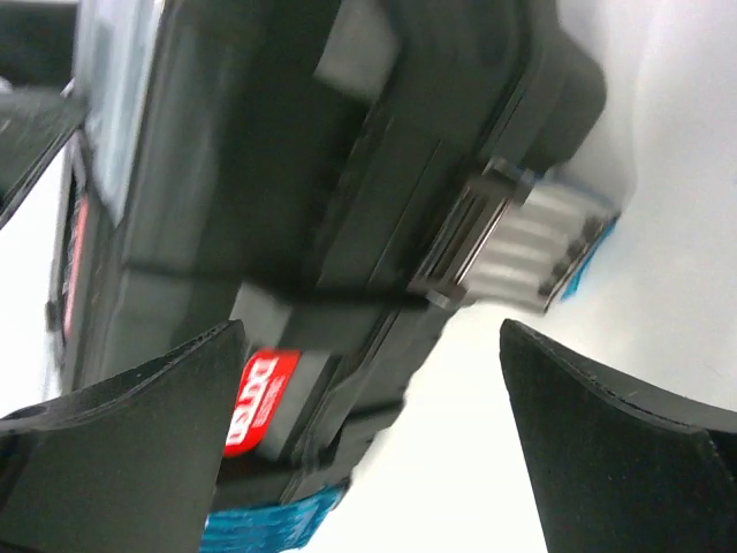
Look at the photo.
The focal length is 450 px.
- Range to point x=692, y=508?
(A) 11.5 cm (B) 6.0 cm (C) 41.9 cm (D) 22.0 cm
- B
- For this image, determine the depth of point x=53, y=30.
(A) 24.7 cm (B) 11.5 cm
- A
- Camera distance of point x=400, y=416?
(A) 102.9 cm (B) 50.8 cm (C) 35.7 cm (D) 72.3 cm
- C
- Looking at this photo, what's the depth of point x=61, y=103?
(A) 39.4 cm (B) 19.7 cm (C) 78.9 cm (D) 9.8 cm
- B
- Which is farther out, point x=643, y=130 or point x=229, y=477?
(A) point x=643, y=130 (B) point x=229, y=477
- B
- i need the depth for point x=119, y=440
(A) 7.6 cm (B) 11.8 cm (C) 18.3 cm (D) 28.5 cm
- A
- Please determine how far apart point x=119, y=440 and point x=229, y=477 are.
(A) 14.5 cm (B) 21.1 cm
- B
